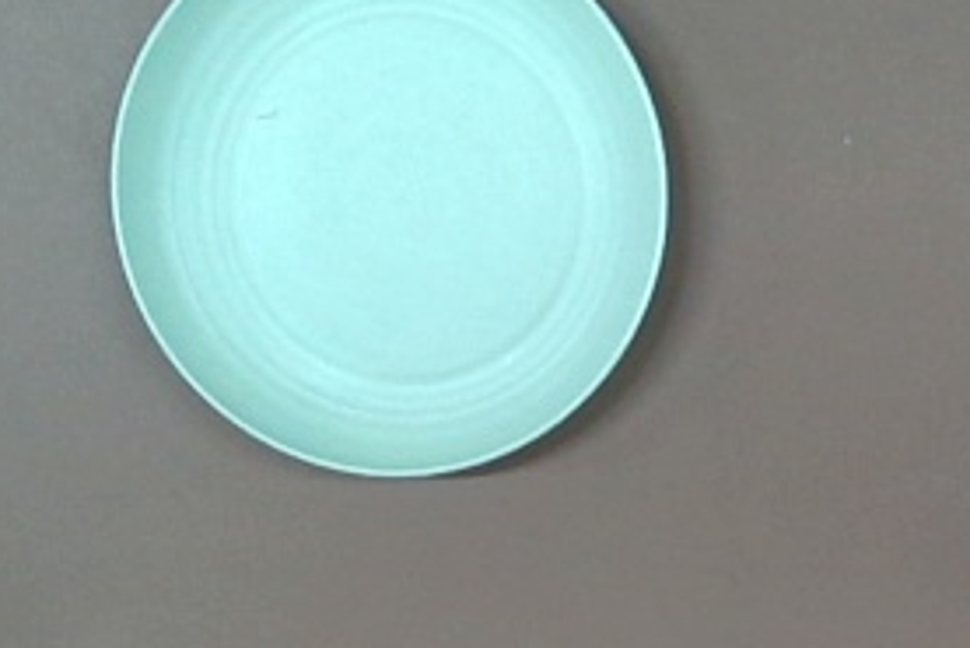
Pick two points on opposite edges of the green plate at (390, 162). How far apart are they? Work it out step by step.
Physical size ≈ 22.7 cm
Edge pixels: (113, 189), (663, 189)
Size in pixels = 663 - 113 = 550 px
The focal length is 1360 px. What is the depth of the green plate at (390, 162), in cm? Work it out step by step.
Distance = focal length · physical size / size in pixels = 1360 · 22.7 / 550 = 56.1 cm
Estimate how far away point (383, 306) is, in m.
0.575
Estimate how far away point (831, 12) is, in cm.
54.6
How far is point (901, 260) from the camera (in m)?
0.560
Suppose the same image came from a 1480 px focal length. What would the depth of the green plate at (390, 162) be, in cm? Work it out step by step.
Distance = focal length · physical size / size in pixels = 1480 · 22.7 / 550 = 61.1 cm
